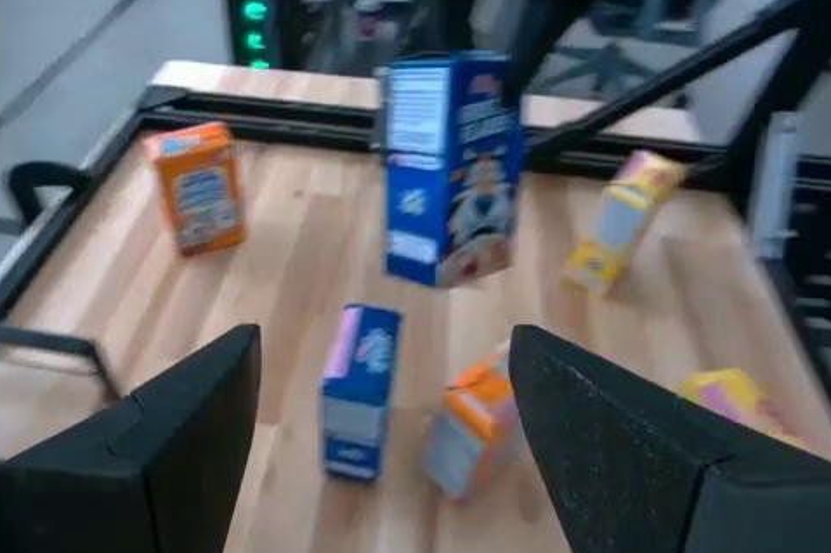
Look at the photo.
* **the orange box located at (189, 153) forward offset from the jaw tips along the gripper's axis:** 40.9 cm
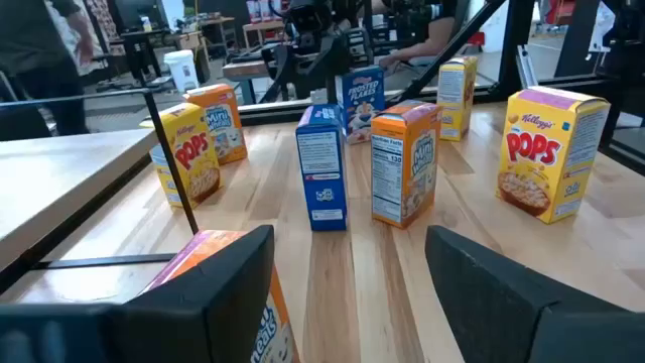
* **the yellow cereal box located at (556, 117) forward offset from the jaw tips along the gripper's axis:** 20.6 cm
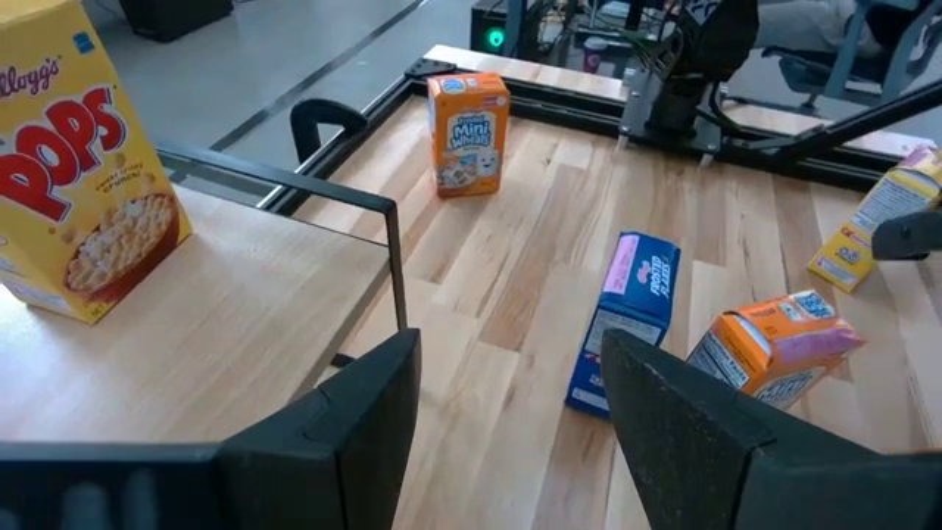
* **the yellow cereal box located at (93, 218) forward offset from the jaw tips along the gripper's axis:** 10.6 cm
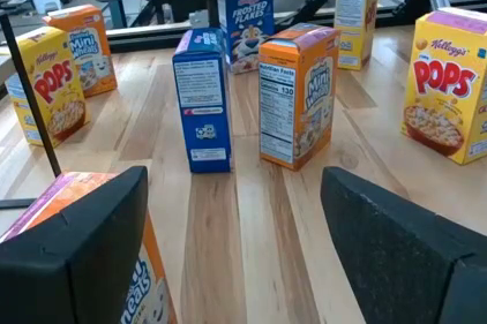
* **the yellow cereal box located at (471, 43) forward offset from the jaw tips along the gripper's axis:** 20.6 cm
